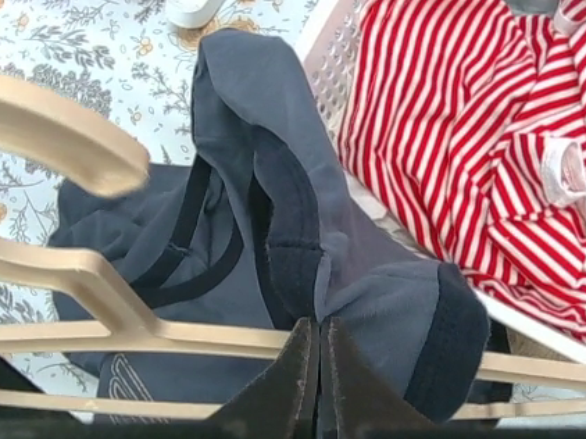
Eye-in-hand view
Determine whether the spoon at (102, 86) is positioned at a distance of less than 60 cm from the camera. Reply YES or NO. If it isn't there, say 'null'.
null

I want to know how far point (250, 373) is from the camera. Tell me briefly.
35.4 cm from the camera.

